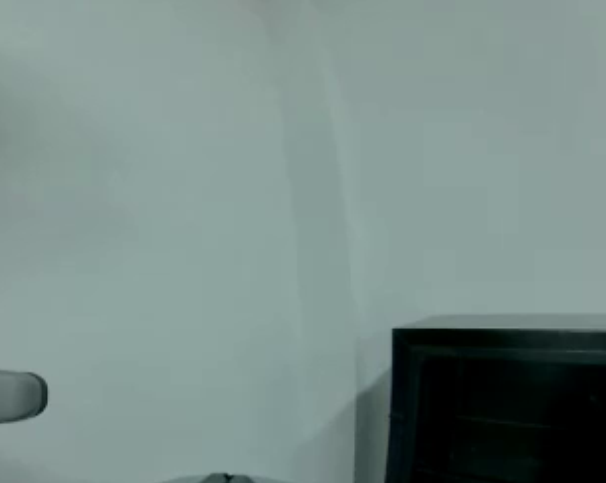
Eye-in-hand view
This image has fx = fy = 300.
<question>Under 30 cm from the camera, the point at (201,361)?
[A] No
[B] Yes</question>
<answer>A</answer>
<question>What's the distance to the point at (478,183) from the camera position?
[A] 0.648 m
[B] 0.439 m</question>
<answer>A</answer>
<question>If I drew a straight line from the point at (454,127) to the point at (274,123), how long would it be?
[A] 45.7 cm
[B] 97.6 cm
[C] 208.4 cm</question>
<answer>A</answer>
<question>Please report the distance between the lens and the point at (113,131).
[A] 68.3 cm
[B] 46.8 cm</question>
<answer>B</answer>
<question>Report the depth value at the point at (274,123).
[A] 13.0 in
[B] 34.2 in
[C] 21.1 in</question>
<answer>B</answer>
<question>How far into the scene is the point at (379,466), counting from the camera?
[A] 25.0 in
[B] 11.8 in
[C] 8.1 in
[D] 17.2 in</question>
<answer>A</answer>
